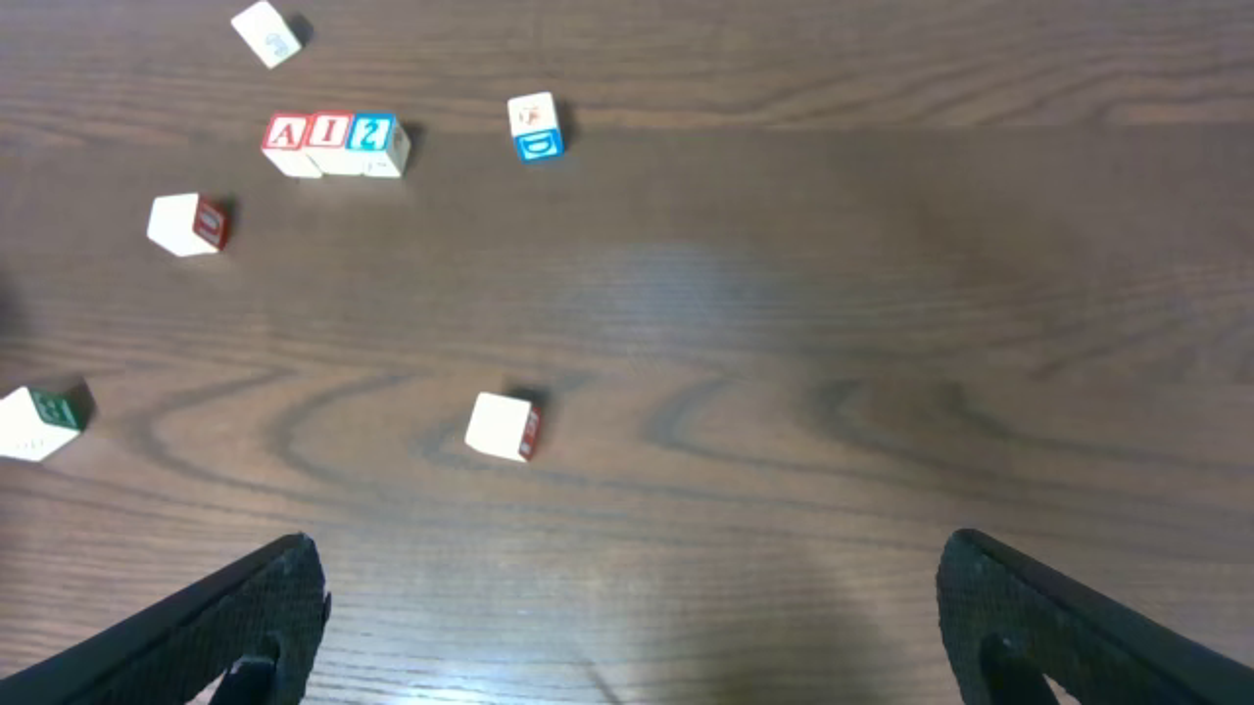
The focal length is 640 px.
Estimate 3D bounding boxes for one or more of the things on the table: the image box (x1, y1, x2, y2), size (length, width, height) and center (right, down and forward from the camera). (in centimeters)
1. white letter block: [464, 392, 541, 462], [3.5, 3.2, 3.0], [-6.9, 4.5, 36.6] cm
2. white letter block: [147, 194, 227, 257], [3.4, 3.1, 3.0], [-29.8, -8.4, 42.7] cm
3. white letter block: [507, 92, 564, 163], [3.4, 3.1, 3.0], [-6.0, -15.2, 43.2] cm
4. white letter block: [347, 114, 411, 178], [3.3, 3.0, 3.2], [-16.8, -14.1, 43.6] cm
5. white letter block: [304, 112, 362, 176], [3.2, 3.1, 3.2], [-19.9, -14.2, 43.9] cm
6. white letter block: [261, 114, 323, 178], [3.1, 3.1, 3.2], [-23.1, -14.3, 44.1] cm

